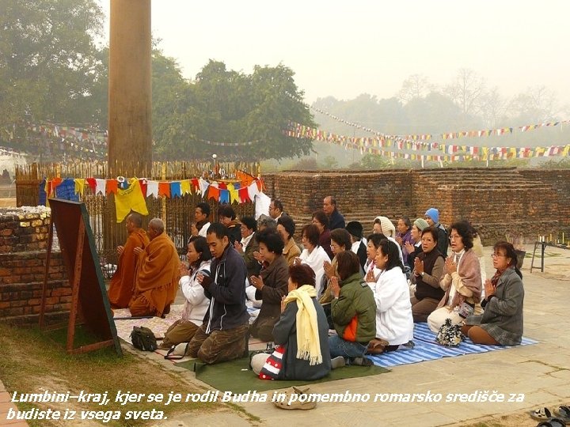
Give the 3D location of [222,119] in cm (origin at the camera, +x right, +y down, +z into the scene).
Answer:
(-326, -489, 3925)

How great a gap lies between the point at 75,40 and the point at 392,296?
34.8 meters

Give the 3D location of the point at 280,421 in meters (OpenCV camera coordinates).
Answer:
(-0.03, 1.42, 5.15)

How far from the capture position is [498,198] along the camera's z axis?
18891 millimetres

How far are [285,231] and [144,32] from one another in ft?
17.5

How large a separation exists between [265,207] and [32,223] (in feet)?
18.7

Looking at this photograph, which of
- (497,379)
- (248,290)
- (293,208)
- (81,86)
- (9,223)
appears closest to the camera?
(497,379)

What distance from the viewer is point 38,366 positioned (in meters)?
5.95

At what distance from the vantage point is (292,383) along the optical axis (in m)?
6.01

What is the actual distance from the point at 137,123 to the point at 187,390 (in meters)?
7.22

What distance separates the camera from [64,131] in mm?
36281

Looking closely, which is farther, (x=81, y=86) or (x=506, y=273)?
(x=81, y=86)

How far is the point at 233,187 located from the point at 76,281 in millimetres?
6171

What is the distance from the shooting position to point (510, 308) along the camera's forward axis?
7172 millimetres

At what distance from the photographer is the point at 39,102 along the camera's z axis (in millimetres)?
36156

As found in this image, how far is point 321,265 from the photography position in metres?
8.18

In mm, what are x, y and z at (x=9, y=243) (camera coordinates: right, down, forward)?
(-2706, 299, 7441)

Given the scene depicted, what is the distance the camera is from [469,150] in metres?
27.0

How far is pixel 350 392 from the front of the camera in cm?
582

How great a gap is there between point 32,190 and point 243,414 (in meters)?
6.91

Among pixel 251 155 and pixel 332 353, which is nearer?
pixel 332 353

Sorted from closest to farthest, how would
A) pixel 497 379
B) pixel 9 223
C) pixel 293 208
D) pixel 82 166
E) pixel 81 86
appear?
1. pixel 497 379
2. pixel 9 223
3. pixel 82 166
4. pixel 293 208
5. pixel 81 86

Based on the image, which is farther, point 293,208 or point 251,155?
point 251,155
